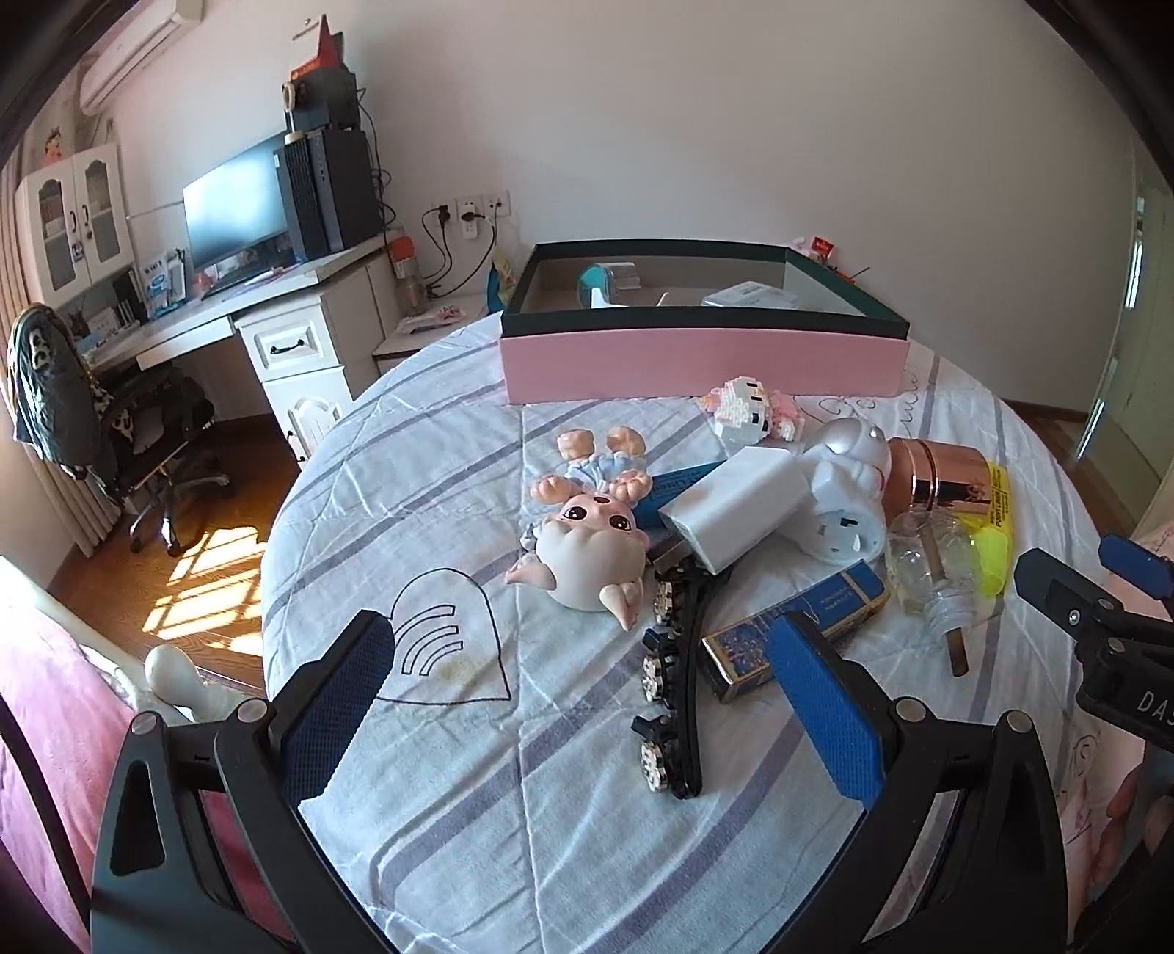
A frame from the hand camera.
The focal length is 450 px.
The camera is 5.4 inches above the table.
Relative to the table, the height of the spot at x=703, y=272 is 0.9 inches.
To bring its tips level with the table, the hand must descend 1.1 inches.
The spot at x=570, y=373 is 0.6 inches above the table.
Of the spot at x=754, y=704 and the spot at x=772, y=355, the spot at x=754, y=704 is lower.
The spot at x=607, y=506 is 1.1 inches above the table.
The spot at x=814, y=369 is 0.7 inches above the table.
